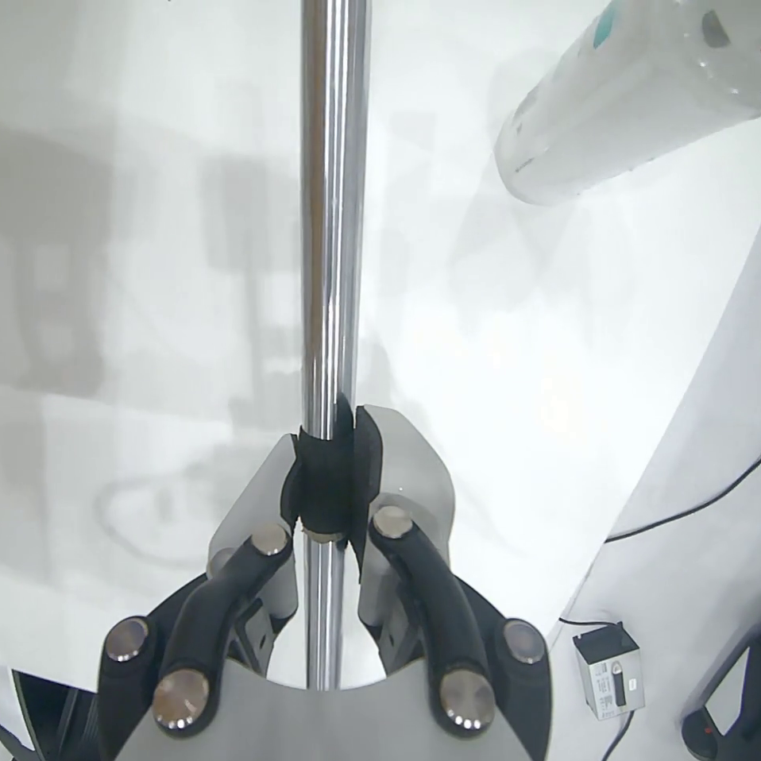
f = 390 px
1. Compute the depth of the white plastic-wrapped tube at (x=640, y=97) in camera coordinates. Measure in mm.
Approx. 75 millimetres
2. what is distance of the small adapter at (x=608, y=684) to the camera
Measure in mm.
Approx. 844 millimetres
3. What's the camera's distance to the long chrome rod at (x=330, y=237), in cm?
Approx. 9.5 centimetres
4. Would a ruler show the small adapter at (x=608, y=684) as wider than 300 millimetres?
No
